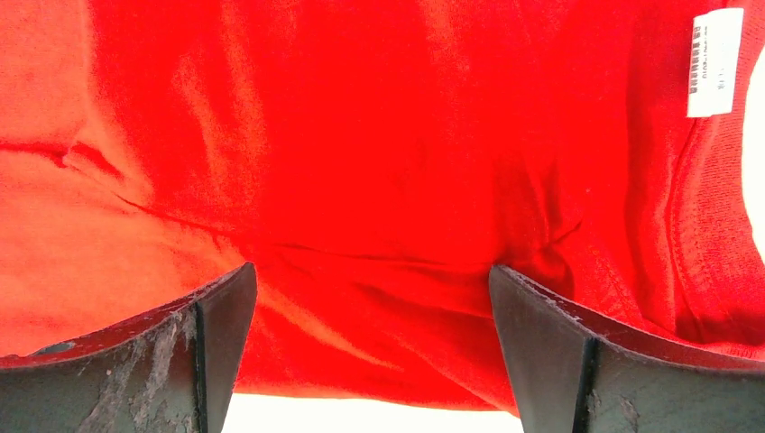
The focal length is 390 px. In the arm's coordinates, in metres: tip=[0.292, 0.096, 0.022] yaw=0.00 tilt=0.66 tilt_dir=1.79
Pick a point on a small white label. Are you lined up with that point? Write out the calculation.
Small white label: at (715, 44)
Going straight down, the gripper lands at: (374, 269)
Gap right in the picture ≈ 0.104 m
Gap up in the picture ≈ 0.079 m
Picture right, in the arm's axes = (cos(yaw), sin(yaw)) = (cos(0.00), sin(0.00)) = (1.000, 0.000)
Picture up, in the arm's axes = (-sin(yaw), cos(yaw)) = (0.000, 1.000)
Move = gap right × picture right + gap up × picture up = 0.104 × (1.000, 0.000) + 0.079 × (0.000, 1.000) = (0.104, 0.079) m
Target = tip + move = (0.292, 0.096) + (0.104, 0.079) = (0.396, 0.175) m
Length of the move = √(0.104² + 0.079²) = 0.131 m
Lined up (within 0.02 m)? 0.131 ≥ 0.02, so no
